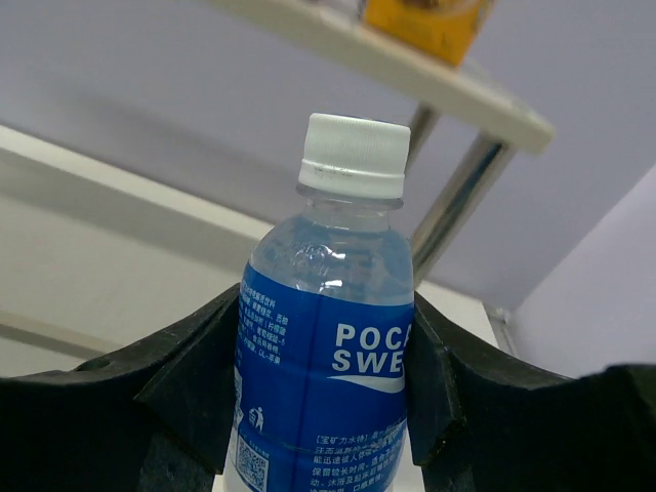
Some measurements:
Euclidean distance pixel (250, 342) to pixel (180, 303) (centimetres): 29.9
pixel (124, 120) depth estimate (centimetres): 55.7
range to pixel (250, 342) (centimetres): 11.2
pixel (357, 243) vs pixel (180, 303) nearer: pixel (357, 243)
